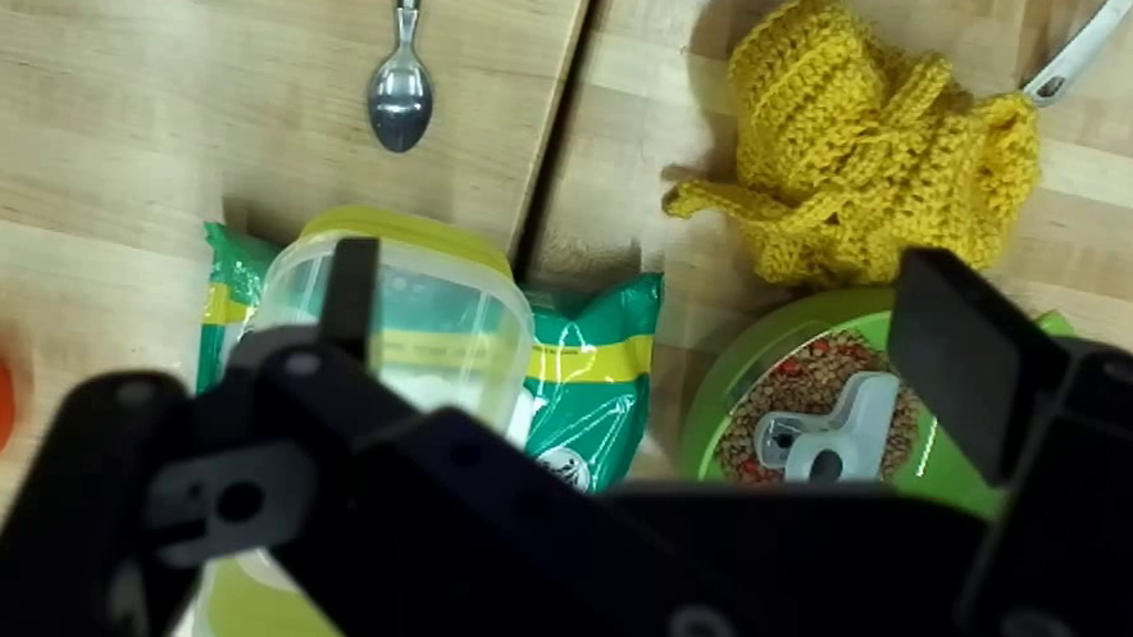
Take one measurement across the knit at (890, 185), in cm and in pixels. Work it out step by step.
Actual span ~ 14.5 cm
Edges: (733, 101), (1003, 246)
Span in the image = sqrt((1003 - 733)**2 + (246 - 101)**2) = 306 px
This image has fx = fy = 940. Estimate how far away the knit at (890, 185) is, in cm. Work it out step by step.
Depth = focal length * actual span / span in the image = 940 * 14.5 / 306 = 44.5 cm
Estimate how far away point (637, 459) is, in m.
0.542
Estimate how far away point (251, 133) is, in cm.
47.7
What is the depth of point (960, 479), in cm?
52.1
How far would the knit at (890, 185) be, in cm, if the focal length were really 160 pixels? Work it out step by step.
Depth = focal length * actual span / span in the image = 160 * 14.5 / 306 = 7.6 cm
